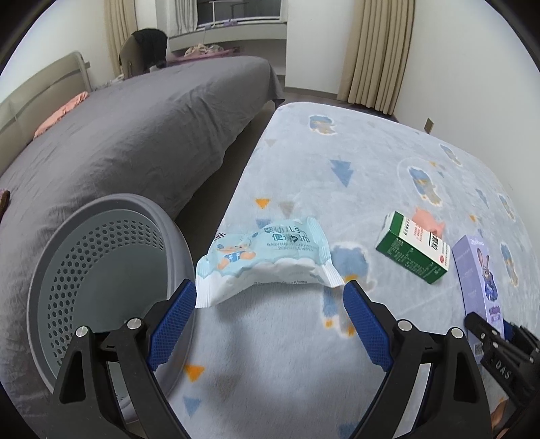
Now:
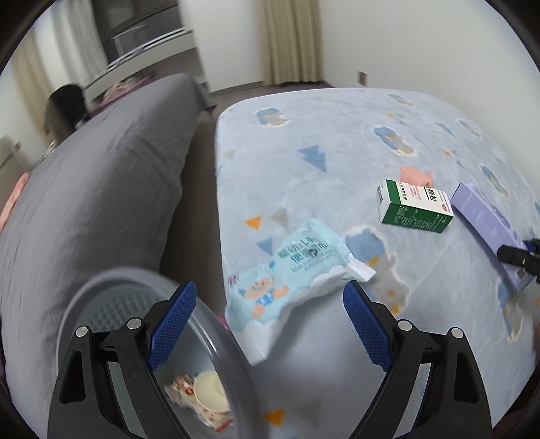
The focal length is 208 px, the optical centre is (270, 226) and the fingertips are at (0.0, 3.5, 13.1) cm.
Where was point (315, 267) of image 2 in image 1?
[288, 250]
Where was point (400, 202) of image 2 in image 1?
[398, 235]
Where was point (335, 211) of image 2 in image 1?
[337, 222]
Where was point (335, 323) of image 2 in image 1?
[289, 314]
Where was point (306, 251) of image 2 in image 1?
[288, 236]
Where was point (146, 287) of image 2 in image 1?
[152, 220]
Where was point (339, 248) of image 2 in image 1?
[322, 249]
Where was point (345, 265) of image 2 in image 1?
[318, 264]
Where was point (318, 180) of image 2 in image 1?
[335, 190]
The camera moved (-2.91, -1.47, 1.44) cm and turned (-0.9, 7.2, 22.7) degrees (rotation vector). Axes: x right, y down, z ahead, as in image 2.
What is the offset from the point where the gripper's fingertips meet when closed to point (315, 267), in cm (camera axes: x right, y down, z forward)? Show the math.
Same point in image 1: (288, 250)
Lens distortion: small
Corrected for the turn = (288, 250) rotated by (0.9, -7.2, -22.7) degrees = (270, 243)
Shift in x = 270 - 315 = -45 px
Pixels from centre = 270 - 270 = 0 px
Depth = (focal length * move right - pixels from centre * move ahead) / shift = (208 * (-2.91) - 0 * 1.44) / (-45) = (-605.28 - 0) / (-45) = -605.28 / (-45) = 13.5 cm
Right of the camera = (x - centre x) * depth / focal length = (315 - 270) * 13.5 / 208 = 2.9 cm
Down from the camera = (y - centre y) * depth / focal length = (267 - 226) * 13.5 / 208 = 2.7 cm
From the fingertips = (right, down, depth) - fingertips = (2.9, 2.7, 13.5) - (0.0, 3.5, 13.1) = (2.9, -0.8, 0.4) cm
Would the fingertips close on that exact spot? maybe
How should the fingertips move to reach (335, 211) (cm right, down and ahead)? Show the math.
Same point in image 1: (337, 222)
Lens distortion: small
Corrected for the turn = (337, 222) rotated by (0.9, -7.2, -22.7) degrees = (303, 199)
Shift in x = 303 - 335 = -32 px
Pixels from centre = 303 - 270 = 33 px
Depth = (focal length * move right - pixels from centre * move ahead) / shift = (208 * (-2.91) - 33 * 1.44) / (-32) = (-605.28 - 47.52) / (-32) = -652.8 / (-32) = 20.4 cm
Right of the camera ~ 6.7 cm
Down from the camera ~ -1.4 cm
From the fingertips = (right, down, depth) - fingertips = (6.7, -1.4, 20.4) - (0.0, 3.5, 13.1) = (6.7, -4.9, 7.3) cm
Would the fingertips close on that exact spot? no
